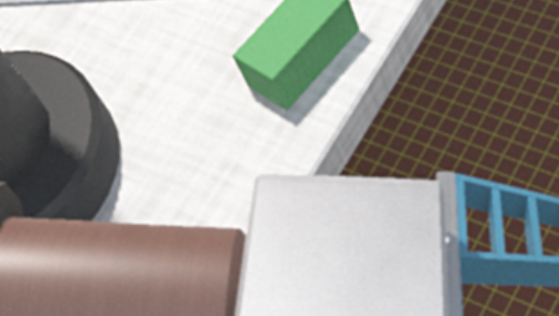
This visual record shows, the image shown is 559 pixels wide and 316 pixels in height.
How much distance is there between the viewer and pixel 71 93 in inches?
26.69

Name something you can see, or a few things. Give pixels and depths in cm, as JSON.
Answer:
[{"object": "block", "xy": [296, 41], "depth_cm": 66.0}]

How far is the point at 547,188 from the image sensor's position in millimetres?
1365

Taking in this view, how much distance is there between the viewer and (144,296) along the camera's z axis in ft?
1.05

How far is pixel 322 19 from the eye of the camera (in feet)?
2.17

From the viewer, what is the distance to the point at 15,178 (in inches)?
25.64

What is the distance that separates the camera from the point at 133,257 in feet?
1.07

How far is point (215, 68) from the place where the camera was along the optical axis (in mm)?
706
